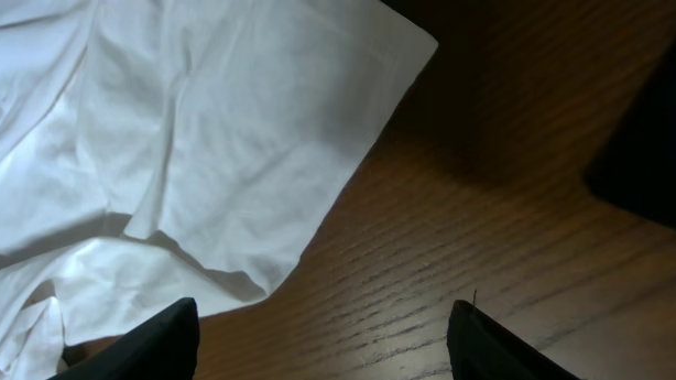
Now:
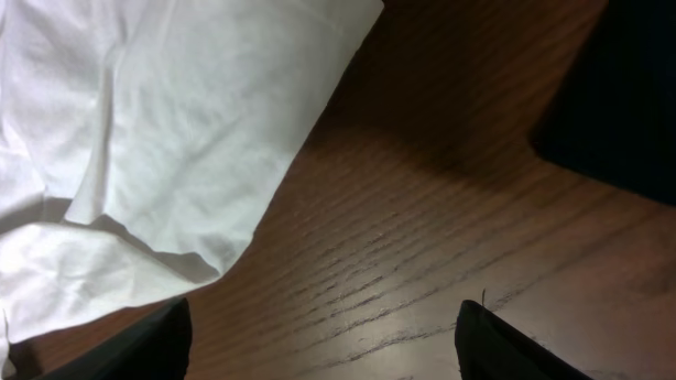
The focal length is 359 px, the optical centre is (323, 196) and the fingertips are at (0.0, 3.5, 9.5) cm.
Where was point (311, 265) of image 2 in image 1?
[355, 290]
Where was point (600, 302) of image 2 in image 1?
[657, 349]
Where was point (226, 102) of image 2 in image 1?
[280, 131]
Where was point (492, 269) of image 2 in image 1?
[541, 305]
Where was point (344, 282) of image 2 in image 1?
[387, 309]
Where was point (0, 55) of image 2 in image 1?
[78, 83]
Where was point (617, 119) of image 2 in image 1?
out of view
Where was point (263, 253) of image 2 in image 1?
[309, 276]
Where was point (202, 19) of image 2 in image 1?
[259, 52]
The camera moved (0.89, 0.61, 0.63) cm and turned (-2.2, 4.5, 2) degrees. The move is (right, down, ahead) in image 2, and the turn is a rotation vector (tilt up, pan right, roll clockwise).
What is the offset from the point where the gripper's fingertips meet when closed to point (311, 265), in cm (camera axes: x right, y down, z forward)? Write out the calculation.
Match in image 1: (355, 290)
Lens distortion: small
Corrected for the turn = (355, 290) rotated by (2.2, -4.5, -2) degrees = (330, 274)
Shift in x = 330 − 311 = 19 px
Pixels from centre = 330 − 323 = 7 px
Depth = (focal length × move right − pixels from centre × move ahead) ÷ shift = (359 × 0.89 − 7 × 0.63) ÷ 19 = (319.51 − 4.41) ÷ 19 = 315.1 ÷ 19 = 16.6 cm
Right of the camera = (x − centre x) × depth ÷ focal length = (311 − 323) × 16.6 ÷ 359 = -0.6 cm
Down from the camera = (y − centre y) × depth ÷ focal length = (265 − 196) × 16.6 ÷ 359 = 3.2 cm
From the fingertips = (right, down, depth) − fingertips = (-0.6, 3.2, 16.6) − (0.0, 3.5, 9.5) = (-0.6, -0.3, 7.1) cm
Between the fingers? no
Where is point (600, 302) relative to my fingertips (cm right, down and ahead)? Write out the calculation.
Match in image 1: (657, 349)
Lens distortion: small, but the parallax is too slight for a reliable depth
Depth by eye ≈ 13.6 cm
Right of the camera = (x − centre x) × depth ÷ focal length = (600 − 323) × 13.6 ÷ 359 = 10.5 cm
Down from the camera = (y − centre y) × depth ÷ focal length = (302 − 196) × 13.6 ÷ 359 = 4.0 cm
From the fingertips = (right, down, depth) − fingertips = (10.5, 4.0, 13.6) − (0.0, 3.5, 9.5) = (10.5, 0.5, 4.1) cm
Between the fingers? no
